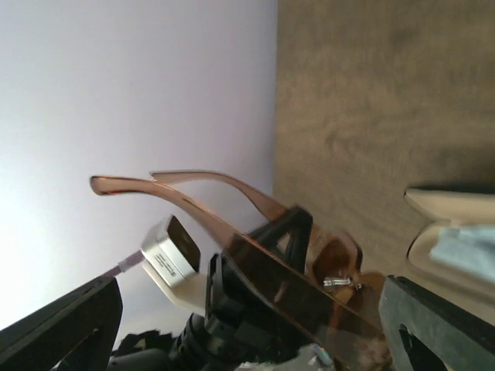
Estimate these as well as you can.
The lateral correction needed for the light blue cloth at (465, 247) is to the right.
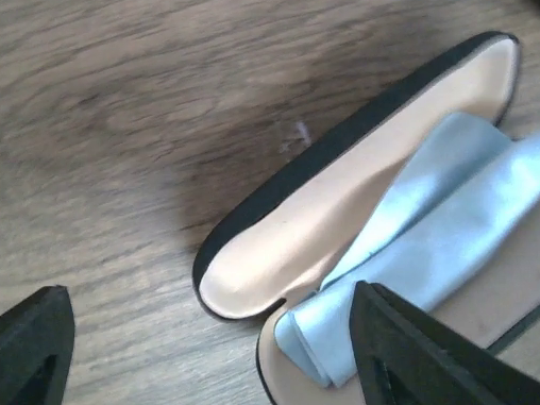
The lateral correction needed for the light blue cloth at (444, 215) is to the right.
